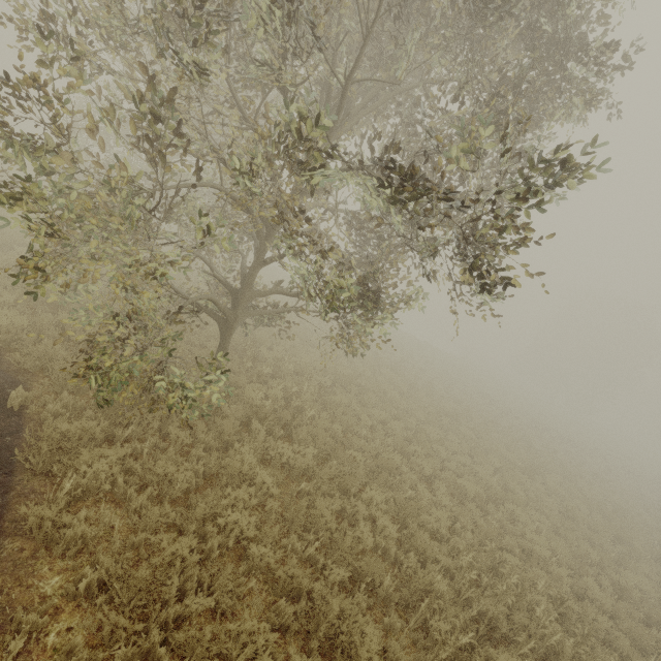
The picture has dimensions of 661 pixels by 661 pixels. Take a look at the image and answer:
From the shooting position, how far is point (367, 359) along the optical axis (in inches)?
699

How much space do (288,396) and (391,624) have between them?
230 inches

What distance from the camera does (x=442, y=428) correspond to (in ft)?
48.3

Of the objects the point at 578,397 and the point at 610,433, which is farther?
the point at 610,433

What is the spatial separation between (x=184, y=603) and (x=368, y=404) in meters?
9.03

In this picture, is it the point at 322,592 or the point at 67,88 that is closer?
the point at 67,88

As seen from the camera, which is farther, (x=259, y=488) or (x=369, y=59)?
(x=369, y=59)

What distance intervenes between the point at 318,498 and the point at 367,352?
13.0m

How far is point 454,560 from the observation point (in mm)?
7133

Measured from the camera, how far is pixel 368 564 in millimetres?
5613

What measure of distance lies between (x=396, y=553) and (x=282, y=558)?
2.46m

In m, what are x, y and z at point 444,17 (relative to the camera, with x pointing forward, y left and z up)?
(5.69, -1.96, 5.39)

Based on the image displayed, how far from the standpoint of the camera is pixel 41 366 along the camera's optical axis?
260 inches

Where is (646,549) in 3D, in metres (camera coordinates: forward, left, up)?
(12.58, -12.01, -8.35)

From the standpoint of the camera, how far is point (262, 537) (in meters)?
5.29

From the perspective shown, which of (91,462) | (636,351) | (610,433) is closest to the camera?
(91,462)

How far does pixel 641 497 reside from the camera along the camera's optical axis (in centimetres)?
2144

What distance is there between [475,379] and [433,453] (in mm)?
24502

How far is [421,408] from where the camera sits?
49.7ft

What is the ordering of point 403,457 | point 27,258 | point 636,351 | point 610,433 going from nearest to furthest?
point 27,258, point 403,457, point 636,351, point 610,433

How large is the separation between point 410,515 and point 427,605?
2.15 m

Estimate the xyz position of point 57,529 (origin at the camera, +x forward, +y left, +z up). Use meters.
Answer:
(4.25, 3.51, -2.56)
